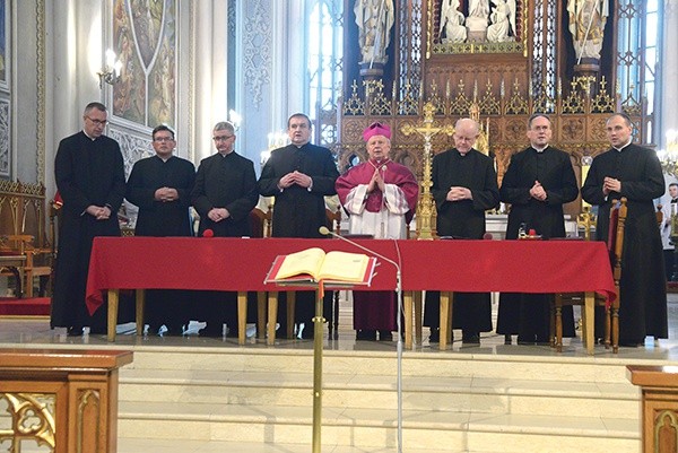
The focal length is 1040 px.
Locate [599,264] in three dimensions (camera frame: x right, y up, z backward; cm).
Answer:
(193, -28, -766)

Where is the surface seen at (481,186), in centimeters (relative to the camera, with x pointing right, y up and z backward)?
(123, 34, -894)

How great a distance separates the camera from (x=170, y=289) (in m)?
8.96

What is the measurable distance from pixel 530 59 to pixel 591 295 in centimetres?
1284

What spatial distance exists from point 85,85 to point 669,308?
818cm

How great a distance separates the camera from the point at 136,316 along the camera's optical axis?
8797 mm

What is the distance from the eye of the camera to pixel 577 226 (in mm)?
14062

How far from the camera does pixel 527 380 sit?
24.1ft

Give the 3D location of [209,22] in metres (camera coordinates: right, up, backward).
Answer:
(-2.29, 3.62, -18.34)

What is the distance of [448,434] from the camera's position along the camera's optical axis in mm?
6434

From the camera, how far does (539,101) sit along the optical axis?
64.0 feet

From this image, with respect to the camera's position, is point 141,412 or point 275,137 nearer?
point 141,412

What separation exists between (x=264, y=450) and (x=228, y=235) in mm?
3025

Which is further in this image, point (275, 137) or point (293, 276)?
point (275, 137)

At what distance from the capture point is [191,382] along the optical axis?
285 inches

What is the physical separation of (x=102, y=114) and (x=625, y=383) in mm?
4722

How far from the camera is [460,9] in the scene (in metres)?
20.5

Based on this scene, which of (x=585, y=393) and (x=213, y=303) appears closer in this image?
(x=585, y=393)

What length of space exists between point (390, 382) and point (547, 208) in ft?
8.10

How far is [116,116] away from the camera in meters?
14.3

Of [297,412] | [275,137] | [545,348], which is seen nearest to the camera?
[297,412]

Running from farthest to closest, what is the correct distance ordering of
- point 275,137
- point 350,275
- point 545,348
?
point 275,137
point 545,348
point 350,275

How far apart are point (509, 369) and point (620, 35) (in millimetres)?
15670
